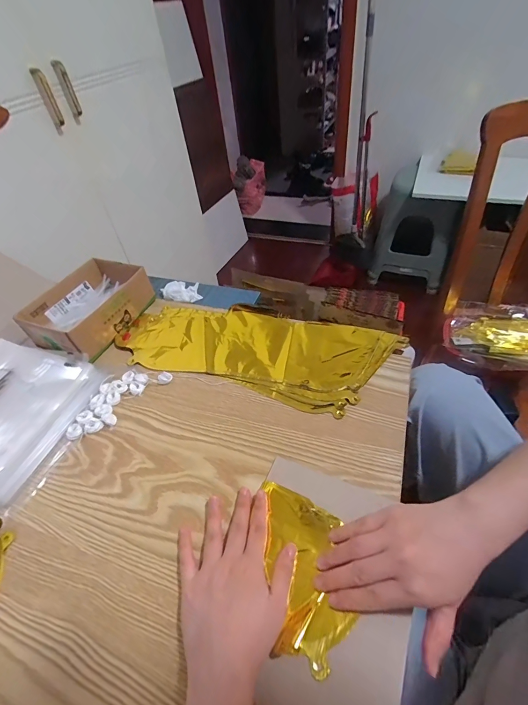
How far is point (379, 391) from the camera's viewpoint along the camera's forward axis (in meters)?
0.448

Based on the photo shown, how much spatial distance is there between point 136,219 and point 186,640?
5.564 feet

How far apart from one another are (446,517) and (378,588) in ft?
0.272

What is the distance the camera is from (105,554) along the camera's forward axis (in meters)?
0.341

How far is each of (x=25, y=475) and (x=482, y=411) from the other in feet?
1.917

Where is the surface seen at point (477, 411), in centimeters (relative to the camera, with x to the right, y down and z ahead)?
(27.5, 7.6, 42.7)

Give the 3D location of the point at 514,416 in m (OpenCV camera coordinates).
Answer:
(0.552, 0.140, 0.729)

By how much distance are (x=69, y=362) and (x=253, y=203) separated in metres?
2.470

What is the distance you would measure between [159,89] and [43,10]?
359 millimetres

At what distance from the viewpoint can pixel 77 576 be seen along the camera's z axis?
1.084 ft

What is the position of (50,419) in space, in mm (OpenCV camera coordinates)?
(-297, 93, 459)

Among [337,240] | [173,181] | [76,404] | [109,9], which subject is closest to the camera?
[76,404]

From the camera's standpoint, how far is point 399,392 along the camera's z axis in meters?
0.444

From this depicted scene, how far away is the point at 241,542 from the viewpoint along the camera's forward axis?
12.54 inches

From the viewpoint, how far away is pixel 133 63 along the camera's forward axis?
1.079 metres

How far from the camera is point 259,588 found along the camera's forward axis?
285mm

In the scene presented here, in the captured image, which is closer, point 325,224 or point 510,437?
point 510,437

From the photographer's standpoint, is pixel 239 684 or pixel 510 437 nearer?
pixel 239 684

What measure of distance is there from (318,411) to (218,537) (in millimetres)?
190

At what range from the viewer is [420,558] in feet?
0.887

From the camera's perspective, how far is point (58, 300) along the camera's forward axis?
59.2 cm

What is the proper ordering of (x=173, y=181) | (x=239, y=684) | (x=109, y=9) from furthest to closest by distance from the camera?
(x=173, y=181) → (x=109, y=9) → (x=239, y=684)

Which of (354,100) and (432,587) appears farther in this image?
(354,100)
